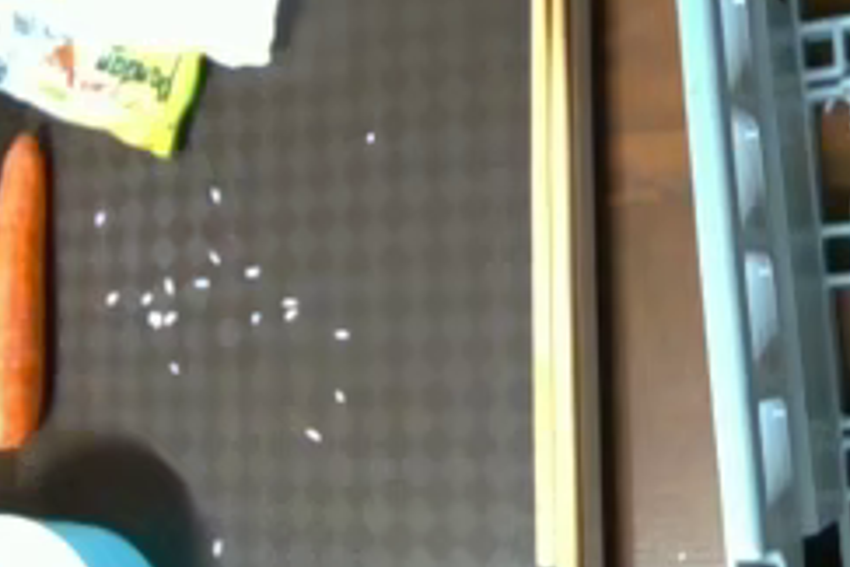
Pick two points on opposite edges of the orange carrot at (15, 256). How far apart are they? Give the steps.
Physical span ~ 13.9 cm
Edges: (2, 450), (24, 133)
Apparent span = sqrt((24 - 2)**2 + (450 - 133)**2) = 318 px
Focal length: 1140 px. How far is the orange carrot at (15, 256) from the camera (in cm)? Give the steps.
Depth = focal length * physical span / apparent span = 1140 * 13.9 / 318 = 49.8 cm
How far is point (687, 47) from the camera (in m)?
0.300
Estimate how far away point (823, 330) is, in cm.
35.7
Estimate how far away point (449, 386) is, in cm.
42.4
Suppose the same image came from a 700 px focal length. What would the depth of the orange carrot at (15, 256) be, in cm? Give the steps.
Depth = focal length * physical span / apparent span = 700 * 13.9 / 318 = 30.6 cm
